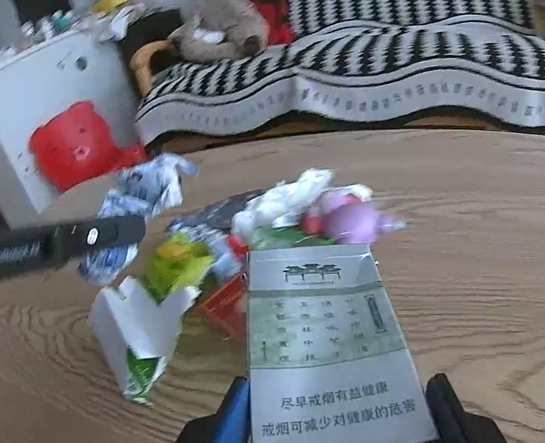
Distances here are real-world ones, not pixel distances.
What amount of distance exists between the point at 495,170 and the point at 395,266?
0.643ft

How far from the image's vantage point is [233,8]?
126.0 cm

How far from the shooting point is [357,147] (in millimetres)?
489

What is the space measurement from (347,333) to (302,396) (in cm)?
2.7

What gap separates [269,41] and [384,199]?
109.5 cm

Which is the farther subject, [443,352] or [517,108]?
[517,108]

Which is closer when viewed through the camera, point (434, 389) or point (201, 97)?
point (434, 389)

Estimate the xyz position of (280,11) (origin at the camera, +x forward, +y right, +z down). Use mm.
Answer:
(1312, -7, -826)

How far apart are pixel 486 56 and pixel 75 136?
139.2 centimetres

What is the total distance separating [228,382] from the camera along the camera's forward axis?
24.8cm

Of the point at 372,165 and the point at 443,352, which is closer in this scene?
the point at 443,352

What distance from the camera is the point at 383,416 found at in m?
0.092

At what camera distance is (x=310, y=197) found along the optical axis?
0.378 metres

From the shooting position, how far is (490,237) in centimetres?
28.8

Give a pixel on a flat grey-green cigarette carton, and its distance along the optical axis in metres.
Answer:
(326, 345), 0.116 metres

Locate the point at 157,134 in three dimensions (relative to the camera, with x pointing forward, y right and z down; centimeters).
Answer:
(124.6, -40.3, -31.0)

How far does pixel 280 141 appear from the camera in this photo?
0.572 meters

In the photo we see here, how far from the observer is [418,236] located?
31.4cm
